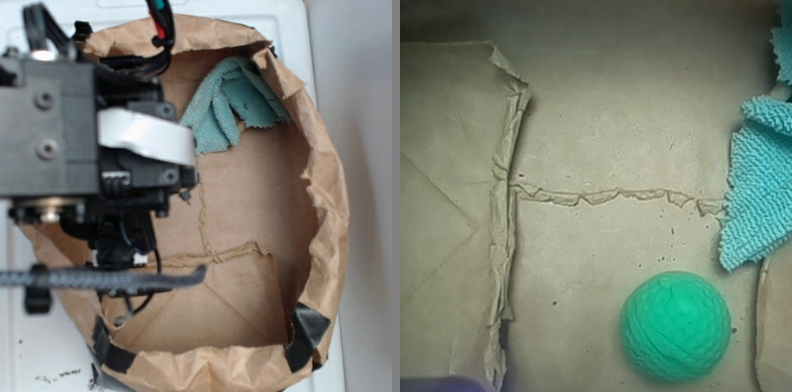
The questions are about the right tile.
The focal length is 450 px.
[INFO] the green ball at 673,326 real width: 0.04 m
[INFO] the green ball at 673,326 range from camera: 0.16 m
